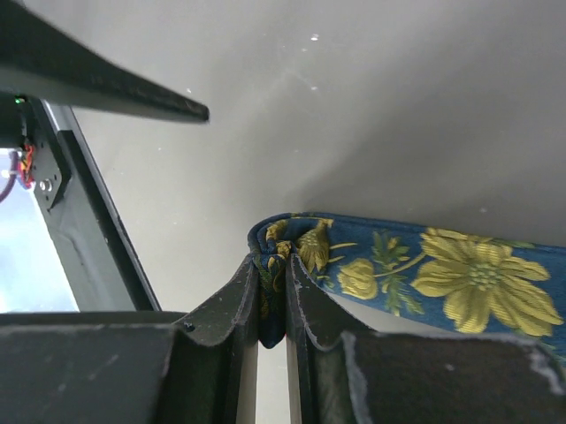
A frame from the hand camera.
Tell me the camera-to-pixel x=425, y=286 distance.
5.1 inches.
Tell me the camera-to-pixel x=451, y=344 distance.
1.3 inches.
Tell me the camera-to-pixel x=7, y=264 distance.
22.6 inches.
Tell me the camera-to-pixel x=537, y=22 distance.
4.1 inches.
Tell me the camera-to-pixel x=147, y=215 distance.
10.6 inches.
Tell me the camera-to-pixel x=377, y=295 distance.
5.7 inches.
